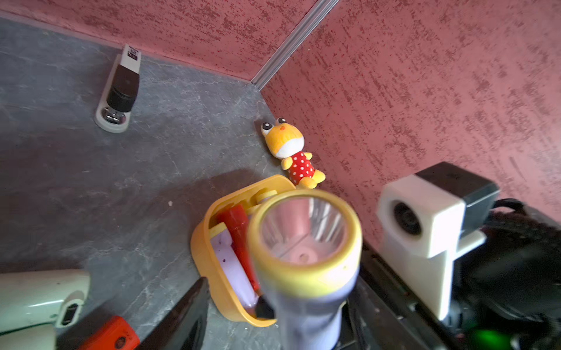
[request] The orange storage box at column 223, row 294: how far above or below the gripper axis, as the wrist camera sees it? Answer in mm.
[reply] 138 mm down
[request] Checking alignment with the orange storage box: does the arm go left or right?
[reply] left
[request] How far past the fingertips, in the pointing direction, is the orange storage box? Answer in mm.
[reply] ~86 mm
